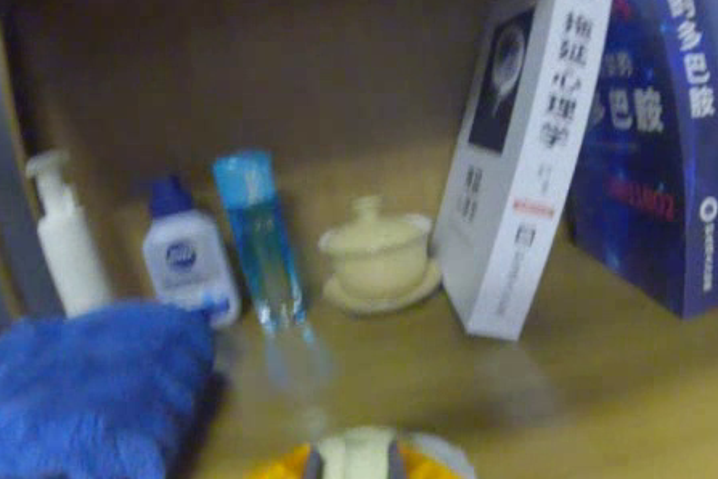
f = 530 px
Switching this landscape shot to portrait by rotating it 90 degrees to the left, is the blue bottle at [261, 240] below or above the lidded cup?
Below
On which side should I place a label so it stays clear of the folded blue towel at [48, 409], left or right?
Right
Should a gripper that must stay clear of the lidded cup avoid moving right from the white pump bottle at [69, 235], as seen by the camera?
Yes
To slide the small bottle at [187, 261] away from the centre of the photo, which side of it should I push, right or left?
Right
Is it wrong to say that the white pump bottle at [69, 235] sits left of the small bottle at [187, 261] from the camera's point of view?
No
